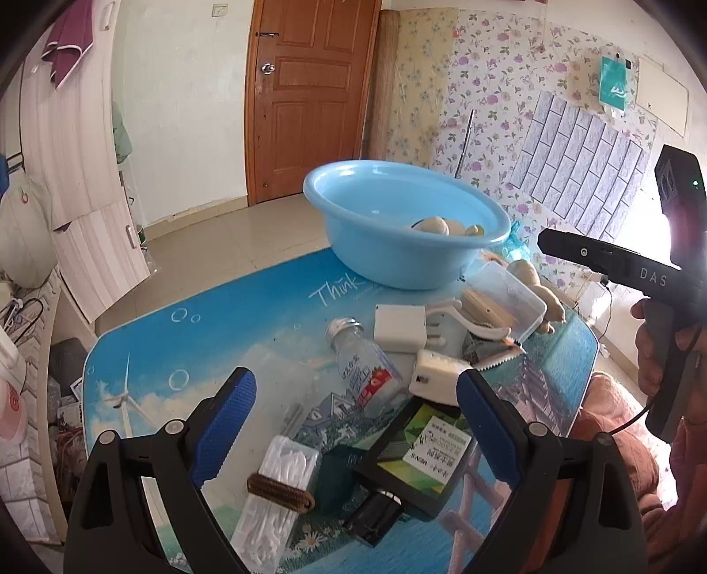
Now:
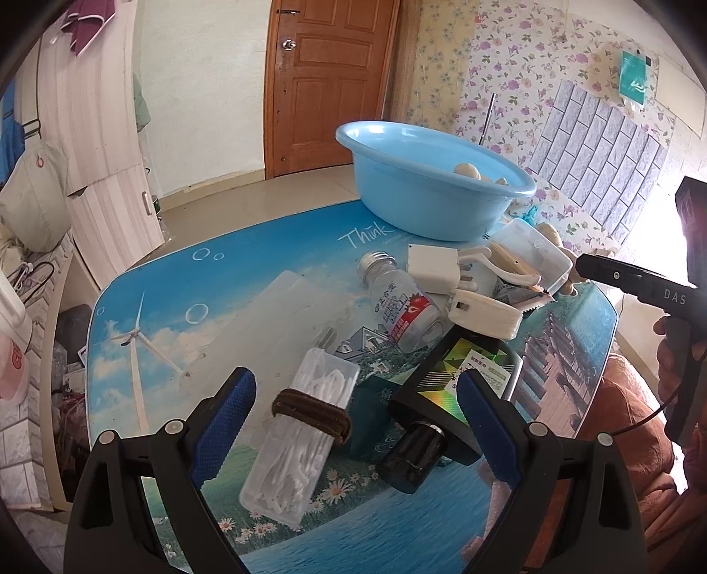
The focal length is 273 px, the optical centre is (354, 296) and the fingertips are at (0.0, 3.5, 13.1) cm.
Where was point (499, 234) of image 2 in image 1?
[474, 278]
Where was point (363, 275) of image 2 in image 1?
[331, 341]
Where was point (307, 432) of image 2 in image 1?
[276, 505]
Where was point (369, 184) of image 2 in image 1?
[338, 238]
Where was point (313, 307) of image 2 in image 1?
[282, 384]
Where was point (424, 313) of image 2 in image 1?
[386, 386]
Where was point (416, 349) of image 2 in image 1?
[382, 412]
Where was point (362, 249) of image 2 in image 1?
[332, 307]
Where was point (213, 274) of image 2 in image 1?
[192, 337]
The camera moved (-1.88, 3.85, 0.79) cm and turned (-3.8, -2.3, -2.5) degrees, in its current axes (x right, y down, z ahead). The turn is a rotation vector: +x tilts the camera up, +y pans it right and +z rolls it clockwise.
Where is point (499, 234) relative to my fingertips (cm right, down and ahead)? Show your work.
In image 1: (474, 278)
Lens distortion: too large to triangulate
Estimated depth ≈ 26.9 cm
Right of the camera ≈ 16.3 cm
Down from the camera ≈ -6.9 cm
From the fingertips = (right, down, depth) - fingertips = (16.3, -6.9, 26.9) - (0.0, 3.5, 13.1) = (16.3, -10.4, 13.8) cm
Between the fingers? no
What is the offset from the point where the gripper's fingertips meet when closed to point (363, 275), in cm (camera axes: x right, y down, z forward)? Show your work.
In image 1: (331, 341)
Lens distortion: small
With the camera's turn undone = (331, 341) rotated by (3.8, 2.3, 2.5) degrees = (341, 322)
Shift in y = 322 - 275 = 47 px
Pixels from centre = 322 - 296 = 26 px
Depth = (focal length · move down - pixels from centre · move ahead) / shift = (273 · 3.85 - 26 · 0.79) / 47 = (1051.05 - 20.54) / 47 = 1030.51 / 47 = 21.9 cm
Right of the camera = (x - centre x) · depth / focal length = (363 - 354) · 21.9 / 273 = 0.7 cm
Down from the camera = (y - centre y) · depth / focal length = (275 - 296) · 21.9 / 273 = -1.7 cm
From the fingertips = (right, down, depth) - fingertips = (0.7, -1.7, 21.9) - (0.0, 3.5, 13.1) = (0.7, -5.2, 8.8) cm
Between the fingers? no
